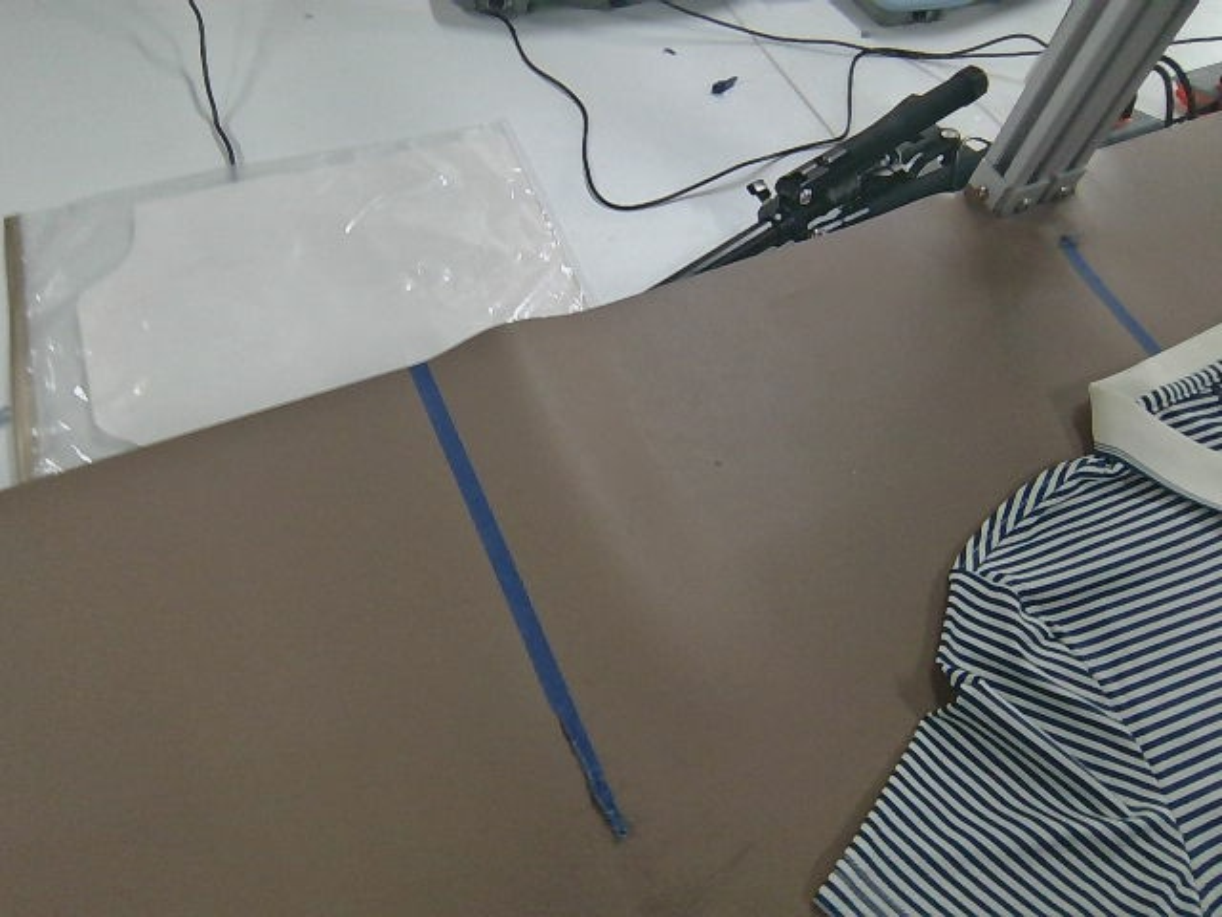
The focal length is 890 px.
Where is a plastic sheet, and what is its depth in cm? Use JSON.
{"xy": [201, 300], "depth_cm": 60.3}
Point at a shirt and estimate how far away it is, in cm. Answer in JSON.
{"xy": [1058, 791], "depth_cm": 38.7}
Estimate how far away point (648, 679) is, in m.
0.397
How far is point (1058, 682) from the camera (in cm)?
40.7
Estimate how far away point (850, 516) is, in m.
0.447
